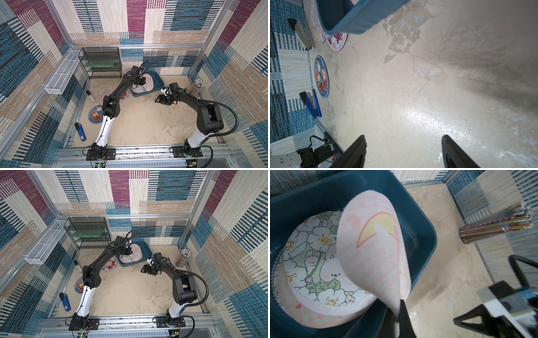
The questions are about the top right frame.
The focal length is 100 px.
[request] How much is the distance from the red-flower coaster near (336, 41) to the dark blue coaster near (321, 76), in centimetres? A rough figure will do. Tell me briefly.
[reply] Straight line: 23 centimeters.
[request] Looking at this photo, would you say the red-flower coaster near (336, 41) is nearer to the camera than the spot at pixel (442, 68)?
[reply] no
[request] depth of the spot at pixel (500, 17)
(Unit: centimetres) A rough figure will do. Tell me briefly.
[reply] Somewhere near 11 centimeters.
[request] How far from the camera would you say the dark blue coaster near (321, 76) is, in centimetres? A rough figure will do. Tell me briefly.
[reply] Looks like 46 centimeters.
